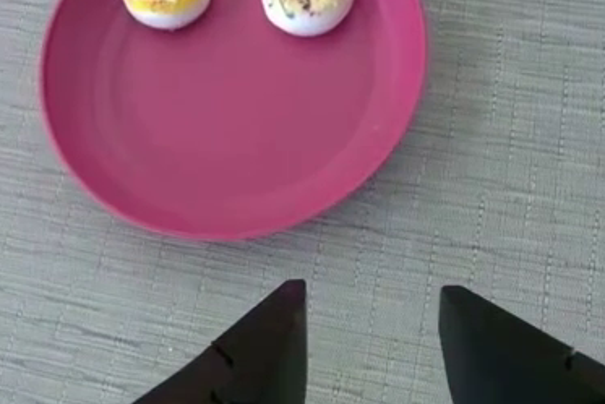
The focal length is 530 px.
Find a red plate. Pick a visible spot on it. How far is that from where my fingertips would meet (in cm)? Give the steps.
Where the fingertips would meet: at (380, 309), depth ~ 11.0 cm
Red plate: at (224, 122), depth ~ 28.3 cm
Ahead = object depth - fingertip depth = 28.3 - 11.0 = 17.3 cm
Right of the fingertips ~ -6.8 cm
Down from the fingertips ~ -7.0 cm
Total distance = sqrt(ahead**2 + right**2 + down**2) = sqrt(17.3**2 + (-6.8)**2 + (-7.0)**2) = 19.9 cm
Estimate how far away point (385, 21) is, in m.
0.283
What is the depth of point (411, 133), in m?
0.277
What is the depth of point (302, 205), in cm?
26.1
